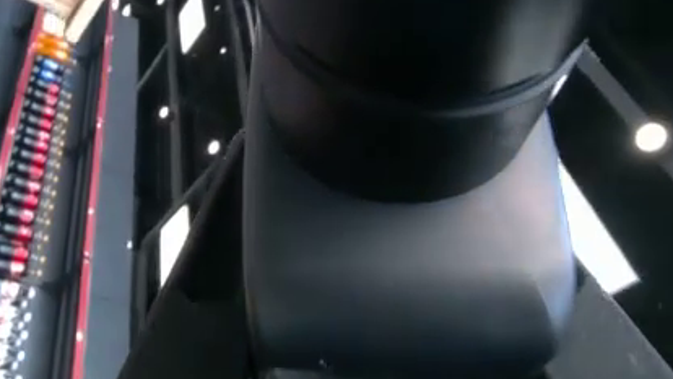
the point at 282,209 camera range: 2.7 inches.
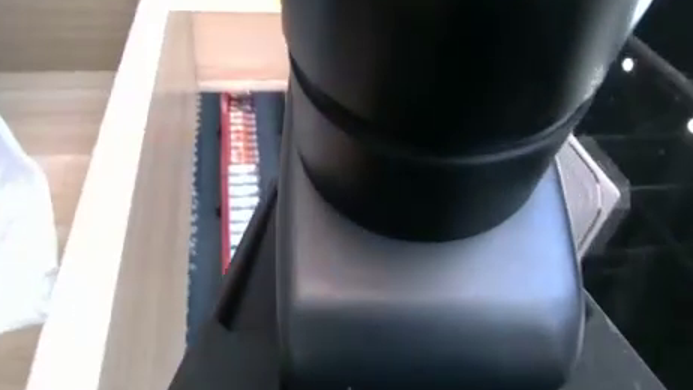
the point at 356,219 camera range: 2.7 inches.
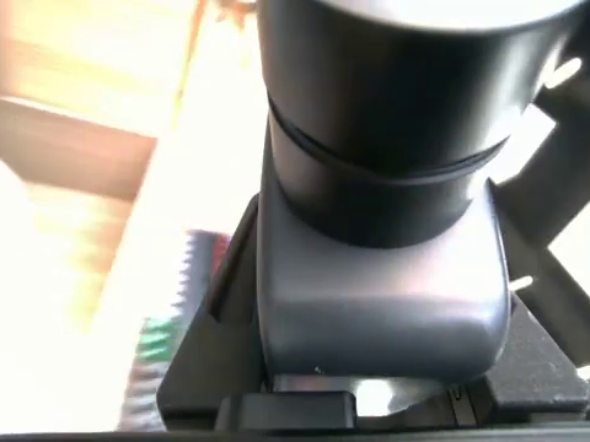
the point at 277,233 camera range: 2.7 inches.
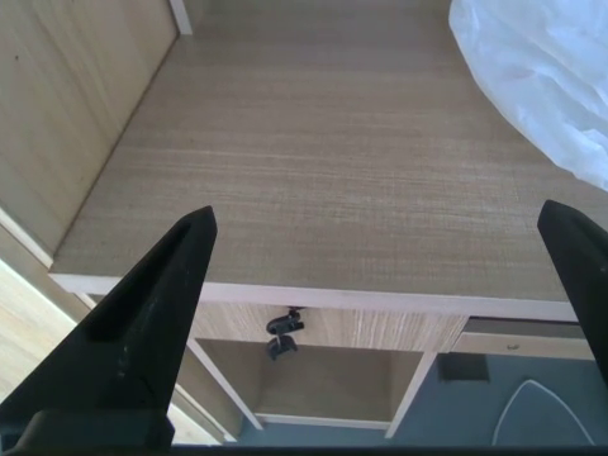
the point at 347,422 camera range: 29.7 inches.
